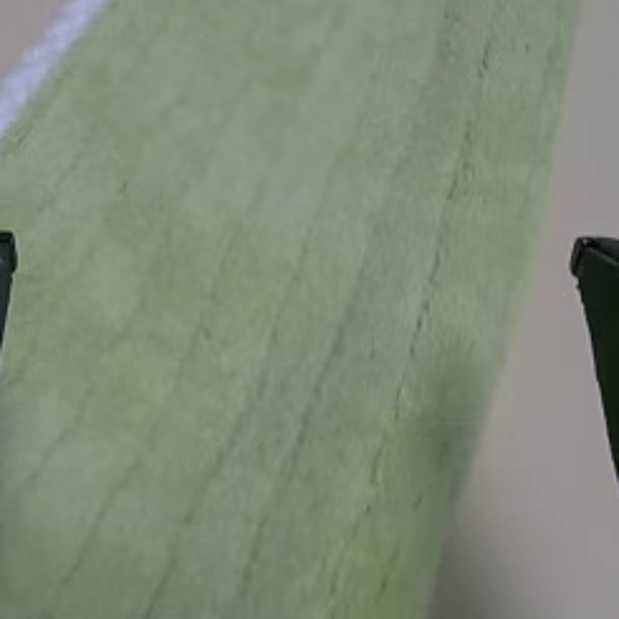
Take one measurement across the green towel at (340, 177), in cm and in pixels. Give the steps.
Actual size ≈ 12.4 cm
Edge pixels: (22, 120), (539, 213)
Size in the image = √((539 - 22)² + (213 - 120)²) = 525 px
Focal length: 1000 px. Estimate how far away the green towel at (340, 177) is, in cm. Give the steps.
Distance = focal length · actual size / size in the image = 1000 · 12.4 / 525 = 23.6 cm
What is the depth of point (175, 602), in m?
0.164
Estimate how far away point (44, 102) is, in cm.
25.1
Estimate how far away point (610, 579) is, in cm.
16.7
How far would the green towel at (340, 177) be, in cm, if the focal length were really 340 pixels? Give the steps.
Distance = focal length · actual size / size in the image = 340 · 12.4 / 525 = 8.0 cm
